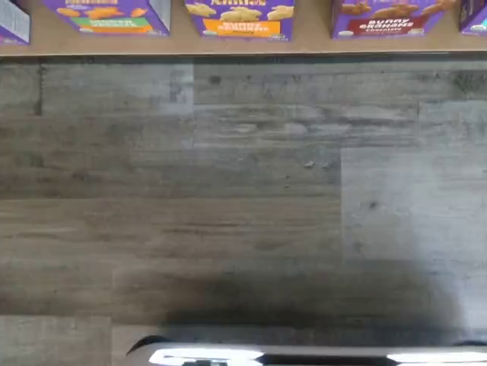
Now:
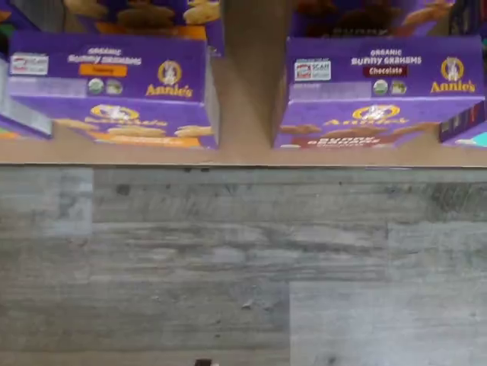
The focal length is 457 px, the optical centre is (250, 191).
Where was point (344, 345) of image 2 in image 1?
[382, 194]
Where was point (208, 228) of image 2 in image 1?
[279, 108]
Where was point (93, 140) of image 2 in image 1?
[202, 32]
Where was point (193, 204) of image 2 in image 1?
[268, 90]
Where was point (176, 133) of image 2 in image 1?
[267, 16]
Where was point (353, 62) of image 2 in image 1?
out of view
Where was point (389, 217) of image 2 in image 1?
[420, 98]
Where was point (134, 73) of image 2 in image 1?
out of view
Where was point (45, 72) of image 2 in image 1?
out of view
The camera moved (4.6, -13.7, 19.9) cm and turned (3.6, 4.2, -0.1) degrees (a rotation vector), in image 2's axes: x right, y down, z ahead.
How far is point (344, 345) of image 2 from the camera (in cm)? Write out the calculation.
Match in image 1: (382, 194)
Lens distortion: small
Without the rotation = (382, 194) rotated by (-3.6, -4.2, 0.1) degrees = (347, 223)
Parallax in y = 223 − 345 = -122 px
Pixels from centre = 223 − 191 = 32 px
Depth = (focal length × move down − pixels from centre × move ahead) / parallax = (457 × (-13.7) − 32 × 19.9) / (-122) = (-6260.9 − 636.8) / (-122) = -6897.7 / (-122) = 56.5 cm
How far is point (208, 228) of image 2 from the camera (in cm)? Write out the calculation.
Match in image 1: (279, 108)
Lens distortion: small
Without the rotation = (279, 108) rotated by (-3.6, -4.2, 0.1) degrees = (245, 138)
Parallax in y = 138 − 228 = -90 px
Pixels from centre = 138 − 191 = -53 px
Depth = (focal length × move down − pixels from centre × move ahead) / parallax = (457 × (-13.7) − (-53) × 19.9) / (-90) = (-6260.9 − (-1054.7)) / (-90) = -5206.2 / (-90) = 57.8 cm
